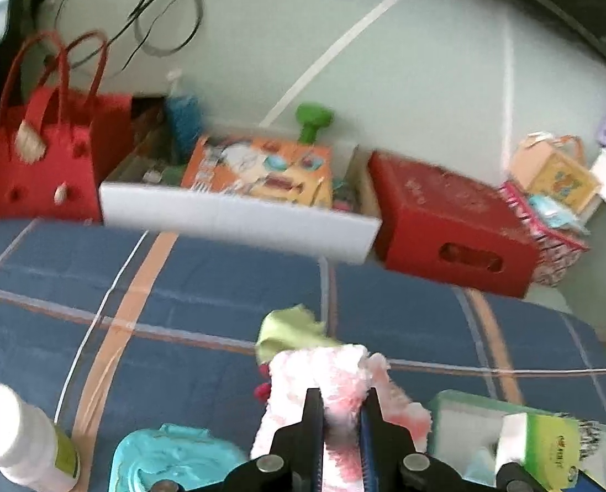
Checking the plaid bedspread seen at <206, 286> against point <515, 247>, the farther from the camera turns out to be point <515, 247>.
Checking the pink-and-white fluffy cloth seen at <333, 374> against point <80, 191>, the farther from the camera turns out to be point <80, 191>.
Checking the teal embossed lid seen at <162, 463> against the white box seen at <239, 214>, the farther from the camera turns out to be the white box.
